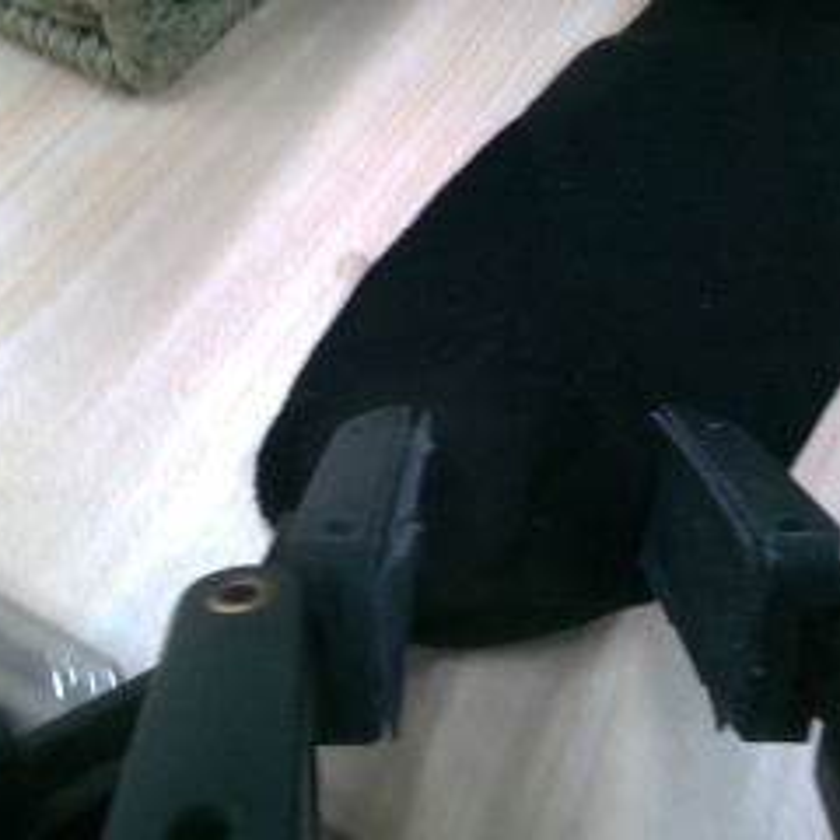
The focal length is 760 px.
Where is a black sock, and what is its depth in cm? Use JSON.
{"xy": [659, 257], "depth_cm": 11.9}
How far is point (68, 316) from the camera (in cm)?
12.1
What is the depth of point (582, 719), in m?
0.104
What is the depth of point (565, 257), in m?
0.114
